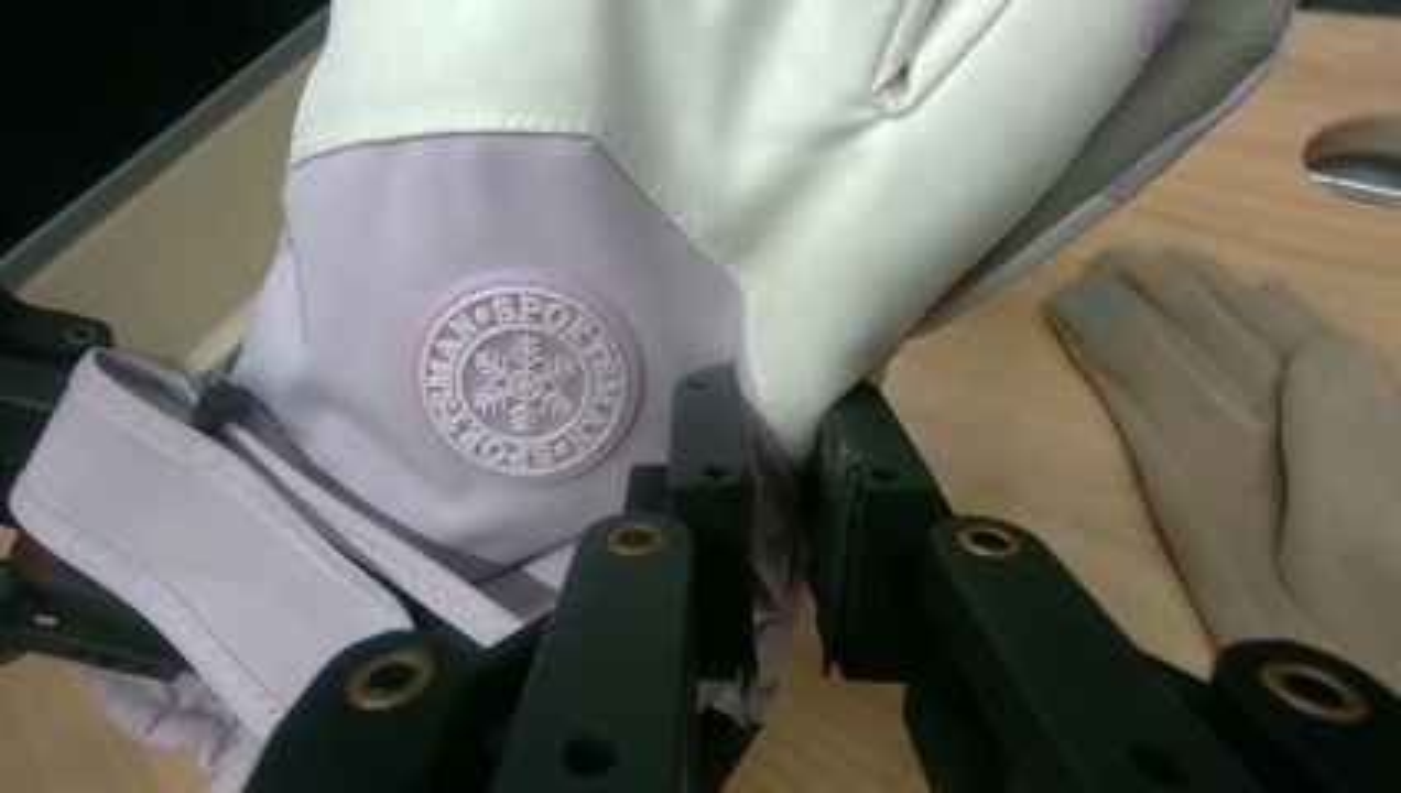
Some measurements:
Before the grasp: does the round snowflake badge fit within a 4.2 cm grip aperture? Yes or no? Yes.
